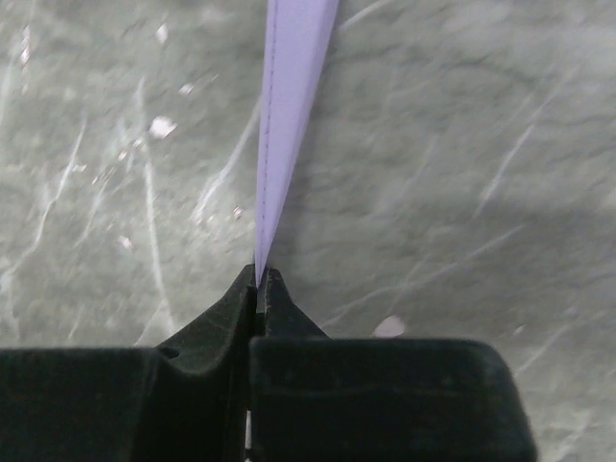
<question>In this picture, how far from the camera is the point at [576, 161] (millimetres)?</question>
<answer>around 129 millimetres</answer>
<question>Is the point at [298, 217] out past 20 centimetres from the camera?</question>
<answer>no</answer>
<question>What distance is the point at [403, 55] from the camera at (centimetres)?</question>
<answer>around 12.3 centimetres</answer>
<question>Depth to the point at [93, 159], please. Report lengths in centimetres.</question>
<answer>around 14.2 centimetres</answer>
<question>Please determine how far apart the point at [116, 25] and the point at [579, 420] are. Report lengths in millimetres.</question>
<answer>around 212 millimetres</answer>
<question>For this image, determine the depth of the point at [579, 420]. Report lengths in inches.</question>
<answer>around 6.3 inches</answer>
